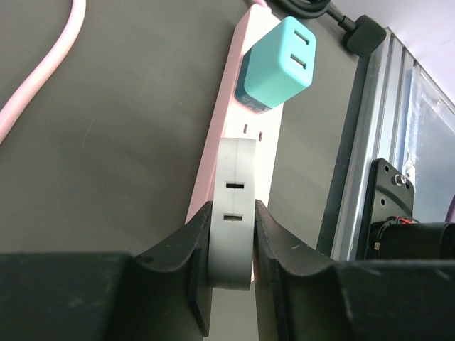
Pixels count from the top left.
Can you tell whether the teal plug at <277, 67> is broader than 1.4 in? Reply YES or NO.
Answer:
YES
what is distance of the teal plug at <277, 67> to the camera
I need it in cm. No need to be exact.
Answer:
15
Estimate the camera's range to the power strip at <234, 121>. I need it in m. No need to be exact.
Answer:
0.18
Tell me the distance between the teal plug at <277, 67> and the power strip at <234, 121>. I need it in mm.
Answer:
44
